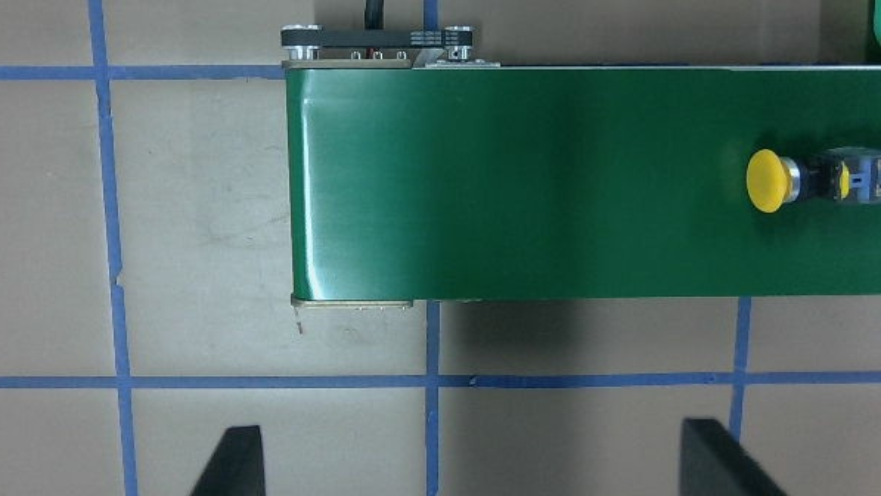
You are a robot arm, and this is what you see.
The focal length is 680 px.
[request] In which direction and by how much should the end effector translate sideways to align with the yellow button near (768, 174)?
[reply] Measured sideways from the fingers, the position of the yellow button near (768, 174) is 0.204 metres right.
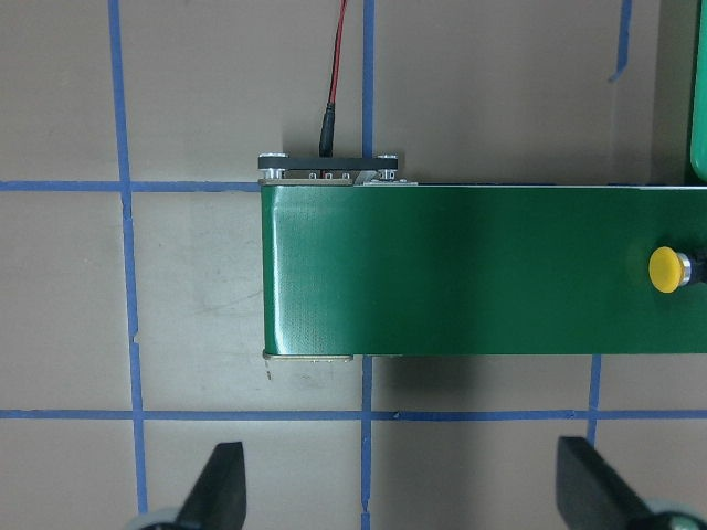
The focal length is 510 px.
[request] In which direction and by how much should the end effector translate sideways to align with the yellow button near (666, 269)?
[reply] Measured sideways from the fingers, the position of the yellow button near (666, 269) is 0.249 metres right.
